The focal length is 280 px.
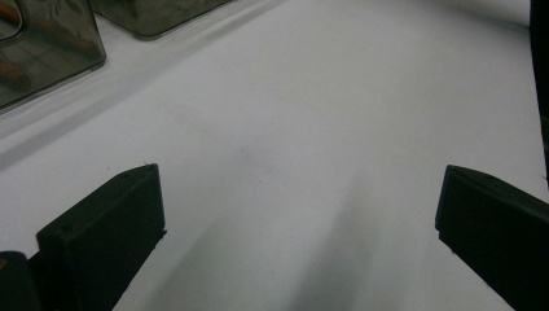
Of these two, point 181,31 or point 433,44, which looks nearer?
point 181,31

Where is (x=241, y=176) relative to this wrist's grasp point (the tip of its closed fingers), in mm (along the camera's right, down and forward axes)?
(-26, 4, 25)

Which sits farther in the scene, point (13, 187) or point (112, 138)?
point (112, 138)

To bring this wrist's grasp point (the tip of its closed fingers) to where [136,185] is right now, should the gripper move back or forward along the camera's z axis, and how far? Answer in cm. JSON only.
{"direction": "back", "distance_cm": 4.1}

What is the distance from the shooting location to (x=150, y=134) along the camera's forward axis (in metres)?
0.14

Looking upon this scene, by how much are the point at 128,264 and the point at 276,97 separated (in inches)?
5.23

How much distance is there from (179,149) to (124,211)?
0.08m

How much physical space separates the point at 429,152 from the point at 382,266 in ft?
0.28

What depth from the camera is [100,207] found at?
2.38 inches

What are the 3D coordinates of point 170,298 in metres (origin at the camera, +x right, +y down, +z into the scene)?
(-0.037, 0.052, 0.100)

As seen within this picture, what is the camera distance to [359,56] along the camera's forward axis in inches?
9.05

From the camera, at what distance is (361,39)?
0.25m

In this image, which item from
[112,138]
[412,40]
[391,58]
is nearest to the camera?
[112,138]

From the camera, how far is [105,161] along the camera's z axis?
0.13 m

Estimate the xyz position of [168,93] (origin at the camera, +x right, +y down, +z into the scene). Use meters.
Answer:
(-0.061, -0.036, 0.164)

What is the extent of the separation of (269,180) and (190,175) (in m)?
0.04

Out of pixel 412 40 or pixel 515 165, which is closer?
pixel 515 165

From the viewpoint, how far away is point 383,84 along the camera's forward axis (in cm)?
21.0

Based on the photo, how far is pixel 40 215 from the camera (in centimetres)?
11.0

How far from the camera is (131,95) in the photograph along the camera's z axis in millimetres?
158

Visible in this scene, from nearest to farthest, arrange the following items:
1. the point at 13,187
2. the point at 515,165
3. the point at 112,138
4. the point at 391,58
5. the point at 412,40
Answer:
the point at 13,187
the point at 112,138
the point at 515,165
the point at 391,58
the point at 412,40

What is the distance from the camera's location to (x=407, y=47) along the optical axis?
25.7cm

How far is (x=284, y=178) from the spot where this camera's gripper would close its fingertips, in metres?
0.03

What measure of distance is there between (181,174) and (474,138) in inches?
7.54

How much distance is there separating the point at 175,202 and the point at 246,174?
3.6 centimetres

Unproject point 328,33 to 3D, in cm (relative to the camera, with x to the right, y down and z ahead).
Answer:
(4.8, -10.7, 24.6)

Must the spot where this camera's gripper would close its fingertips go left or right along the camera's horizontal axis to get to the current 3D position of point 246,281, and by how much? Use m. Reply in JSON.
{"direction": "left", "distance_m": 0.021}
